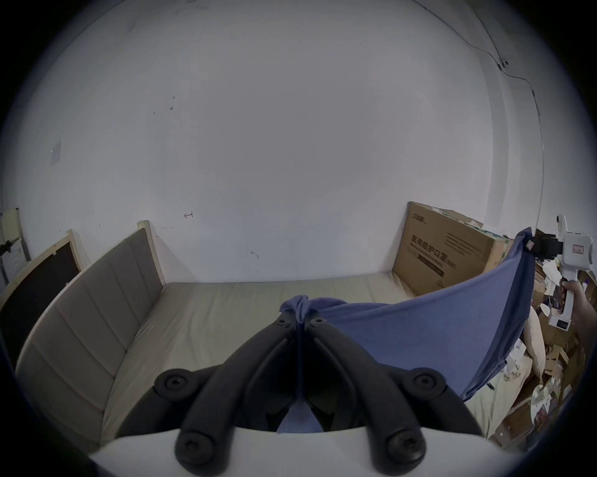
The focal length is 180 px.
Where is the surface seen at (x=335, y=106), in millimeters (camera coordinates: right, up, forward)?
(174, 643, 687)

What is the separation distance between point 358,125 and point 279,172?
0.471 m

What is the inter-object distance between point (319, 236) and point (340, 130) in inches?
22.09

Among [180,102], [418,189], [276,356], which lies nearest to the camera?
[276,356]

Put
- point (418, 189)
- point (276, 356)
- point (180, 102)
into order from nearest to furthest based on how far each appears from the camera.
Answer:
point (276, 356)
point (180, 102)
point (418, 189)

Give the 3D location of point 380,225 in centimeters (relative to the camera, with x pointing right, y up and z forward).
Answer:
(48.9, 8.1, 99.0)

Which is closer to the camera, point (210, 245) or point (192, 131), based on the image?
point (192, 131)

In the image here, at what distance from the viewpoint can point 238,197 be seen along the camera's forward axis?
788mm

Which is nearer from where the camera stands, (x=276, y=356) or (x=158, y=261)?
(x=276, y=356)

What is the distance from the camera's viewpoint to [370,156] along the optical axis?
2.671ft

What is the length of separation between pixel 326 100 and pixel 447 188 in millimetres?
1057

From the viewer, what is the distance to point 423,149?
32.93 inches

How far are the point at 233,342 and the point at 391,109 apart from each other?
4.477ft

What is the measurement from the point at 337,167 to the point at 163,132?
883 millimetres

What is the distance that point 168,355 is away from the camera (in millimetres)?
456

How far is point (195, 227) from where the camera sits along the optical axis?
2.622ft

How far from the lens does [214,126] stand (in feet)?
2.081

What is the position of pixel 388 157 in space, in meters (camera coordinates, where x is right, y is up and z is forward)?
(0.497, 0.451, 0.832)

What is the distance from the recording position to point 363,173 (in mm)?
848

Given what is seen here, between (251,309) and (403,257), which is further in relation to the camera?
(403,257)

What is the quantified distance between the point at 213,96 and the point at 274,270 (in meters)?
0.954

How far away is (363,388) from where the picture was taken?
0.042 m

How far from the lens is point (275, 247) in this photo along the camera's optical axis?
92.1 centimetres
